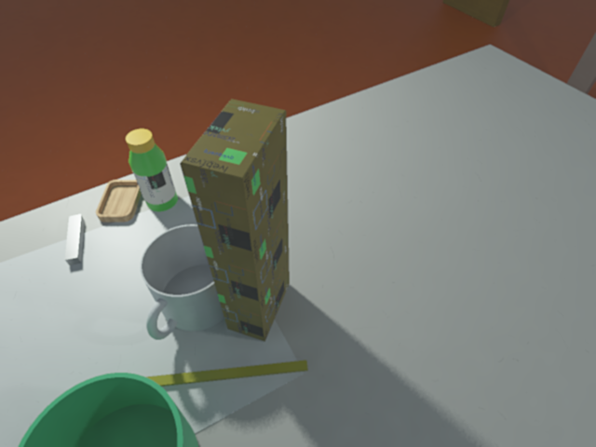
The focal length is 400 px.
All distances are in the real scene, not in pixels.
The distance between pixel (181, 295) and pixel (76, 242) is 20.9 cm.
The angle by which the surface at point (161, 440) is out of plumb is 90°.
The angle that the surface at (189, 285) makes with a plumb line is 90°.
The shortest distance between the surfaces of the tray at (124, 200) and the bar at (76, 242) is 1.8 cm.
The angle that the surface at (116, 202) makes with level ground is 0°.
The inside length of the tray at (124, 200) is 6.3 cm.
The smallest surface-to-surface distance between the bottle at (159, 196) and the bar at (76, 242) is 8.2 cm.
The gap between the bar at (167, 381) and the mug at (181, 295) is 3.5 cm.
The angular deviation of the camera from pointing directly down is 40°.
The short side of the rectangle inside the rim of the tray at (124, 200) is 4.1 cm.
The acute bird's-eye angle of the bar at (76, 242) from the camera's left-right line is 74°.
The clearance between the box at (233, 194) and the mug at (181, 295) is 0.5 cm.
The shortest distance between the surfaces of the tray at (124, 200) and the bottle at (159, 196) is 1.1 cm.
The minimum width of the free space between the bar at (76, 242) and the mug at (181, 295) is 11.5 cm.
